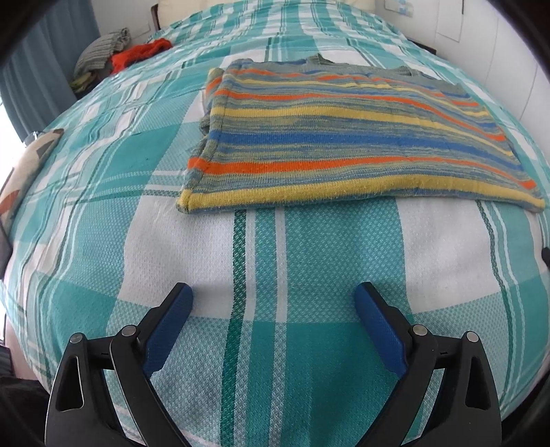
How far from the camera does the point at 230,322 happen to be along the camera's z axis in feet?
0.28

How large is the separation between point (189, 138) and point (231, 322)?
153 mm

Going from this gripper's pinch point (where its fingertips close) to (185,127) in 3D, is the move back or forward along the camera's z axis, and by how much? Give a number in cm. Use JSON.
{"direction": "forward", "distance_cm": 4.2}

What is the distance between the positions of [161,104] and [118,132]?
0.07 meters

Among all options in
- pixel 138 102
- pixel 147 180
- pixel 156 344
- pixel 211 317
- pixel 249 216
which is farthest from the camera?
pixel 138 102

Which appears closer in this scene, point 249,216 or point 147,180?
point 249,216

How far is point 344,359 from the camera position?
2.87 inches

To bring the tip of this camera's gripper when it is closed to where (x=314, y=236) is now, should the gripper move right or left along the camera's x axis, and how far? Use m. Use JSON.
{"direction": "right", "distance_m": 0.021}

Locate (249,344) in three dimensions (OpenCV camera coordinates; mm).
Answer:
(-9, 48, 78)

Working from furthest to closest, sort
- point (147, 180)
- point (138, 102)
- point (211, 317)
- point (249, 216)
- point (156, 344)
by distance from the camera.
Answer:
point (138, 102) → point (147, 180) → point (249, 216) → point (211, 317) → point (156, 344)

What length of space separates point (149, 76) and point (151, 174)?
412mm

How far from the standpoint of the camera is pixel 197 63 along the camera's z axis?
295mm

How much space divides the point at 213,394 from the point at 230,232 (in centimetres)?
8.0

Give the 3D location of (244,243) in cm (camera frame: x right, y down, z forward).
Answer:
(-1.3, 0.8, 10.3)

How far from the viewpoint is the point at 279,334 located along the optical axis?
3.15 inches

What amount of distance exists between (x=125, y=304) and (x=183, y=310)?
0.135 feet

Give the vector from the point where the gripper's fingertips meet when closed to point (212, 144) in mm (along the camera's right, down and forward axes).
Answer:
(-40, -91, 3)

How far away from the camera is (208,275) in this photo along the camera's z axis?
96mm

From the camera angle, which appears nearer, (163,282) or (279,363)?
(279,363)

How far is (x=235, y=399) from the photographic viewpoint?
67mm

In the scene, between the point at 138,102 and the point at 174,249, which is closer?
the point at 174,249

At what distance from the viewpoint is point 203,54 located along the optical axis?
1.062 feet

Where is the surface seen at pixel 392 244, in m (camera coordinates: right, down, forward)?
(0.060, 0.009, 0.093)

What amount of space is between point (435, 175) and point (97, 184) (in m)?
0.28

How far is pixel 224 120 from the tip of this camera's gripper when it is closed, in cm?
12.3

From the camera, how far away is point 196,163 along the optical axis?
0.413ft

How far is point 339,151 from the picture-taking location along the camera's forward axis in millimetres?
128
